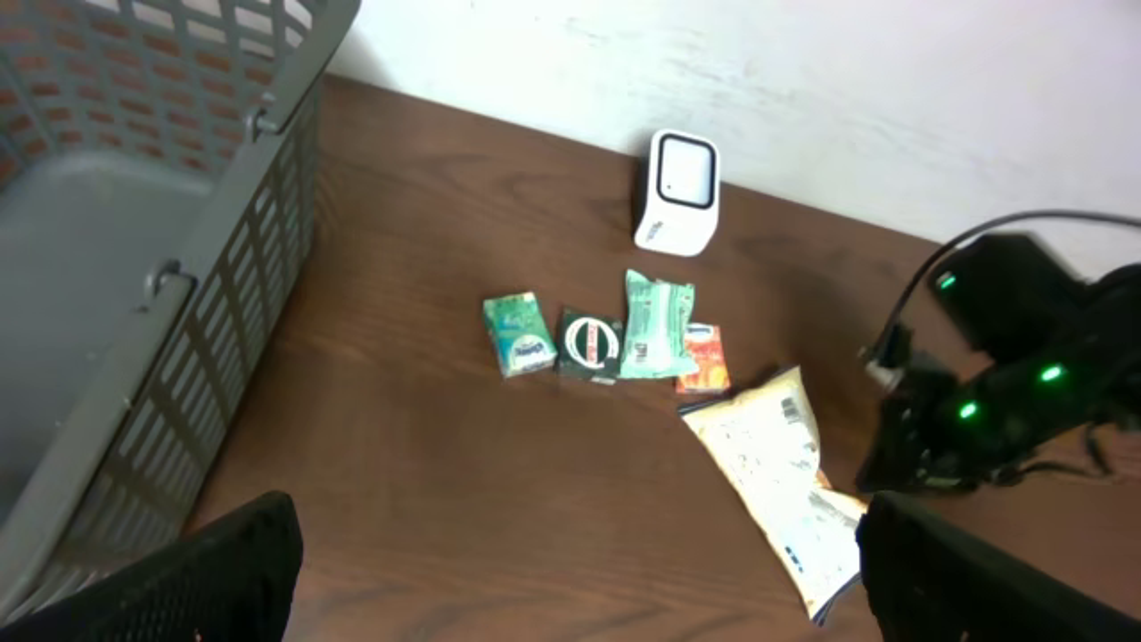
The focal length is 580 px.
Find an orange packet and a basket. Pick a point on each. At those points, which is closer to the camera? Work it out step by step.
Orange packet: at (706, 380), depth: about 59.3 cm
Basket: at (161, 88), depth: about 46.4 cm
Depths: 46.4 < 59.3
Answer: basket
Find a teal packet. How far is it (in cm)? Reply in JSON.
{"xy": [655, 355], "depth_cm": 57.6}
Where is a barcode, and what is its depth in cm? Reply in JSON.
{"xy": [790, 409], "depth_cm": 59.9}
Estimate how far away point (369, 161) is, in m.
0.629
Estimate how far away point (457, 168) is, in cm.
66.0
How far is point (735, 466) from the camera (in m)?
0.578
